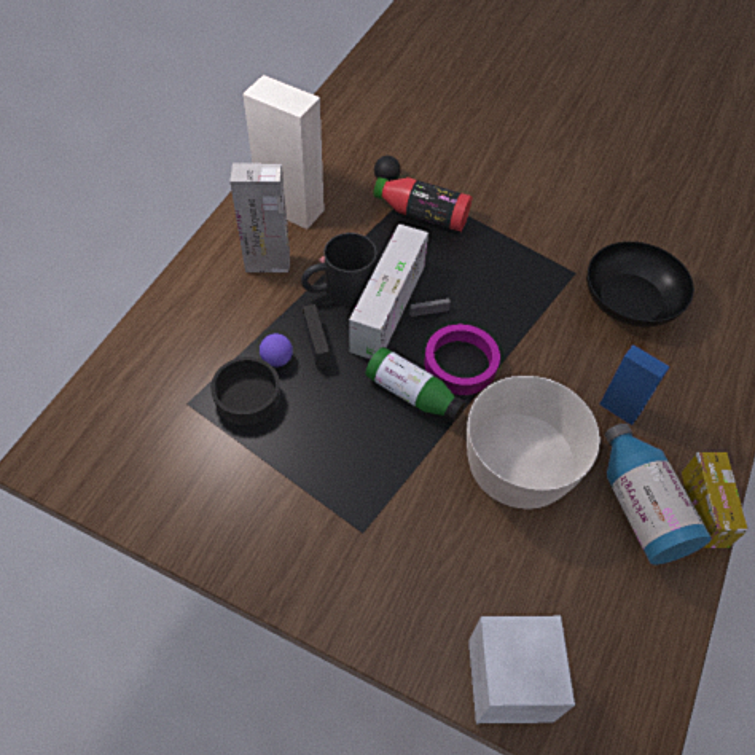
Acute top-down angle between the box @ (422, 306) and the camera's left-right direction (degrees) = 12
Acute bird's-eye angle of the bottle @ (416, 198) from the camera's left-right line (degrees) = 22
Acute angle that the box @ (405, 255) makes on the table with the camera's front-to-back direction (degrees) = 19
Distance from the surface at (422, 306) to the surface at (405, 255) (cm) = 7.3
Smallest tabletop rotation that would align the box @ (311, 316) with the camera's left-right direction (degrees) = 75
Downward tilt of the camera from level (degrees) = 56
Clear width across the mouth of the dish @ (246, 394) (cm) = 7.6
